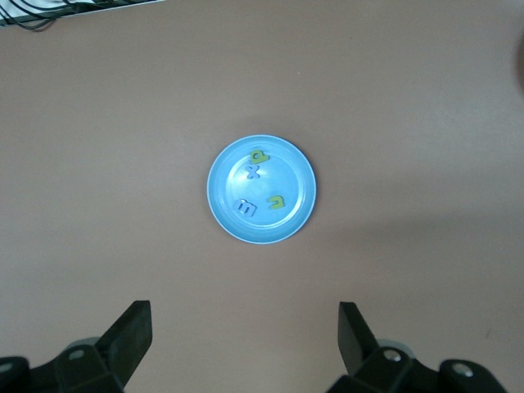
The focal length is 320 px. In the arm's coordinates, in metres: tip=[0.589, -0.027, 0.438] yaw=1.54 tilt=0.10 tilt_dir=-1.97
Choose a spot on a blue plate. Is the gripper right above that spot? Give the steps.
Blue plate: pixel (288, 223)
Going straight down, the gripper lands at: (280, 220)
Offset right in the picture ≈ 0.014 m
Offset up in the picture ≈ -0.006 m
Picture right, in the arm's axes = (cos(yaw), sin(yaw)) = (cos(1.54), sin(1.54)) = (0.031, 1.000)
Picture up, in the arm's axes = (-sin(yaw), cos(yaw)) = (-1.000, 0.031)
Move = offset right * picture right + offset up * picture up = 0.014 * (0.031, 1.000) + (-0.006) * (-1.000, 0.031) = (0.006, 0.014) m
New position = tip + move = (0.589, -0.027) + (0.006, 0.014) = (0.595, -0.013) m
Length of the move = sqrt(0.006^2 + 0.014^2) = 0.015 m
Lined up (within 0.02 m)? 0.015 < 0.02, so yes
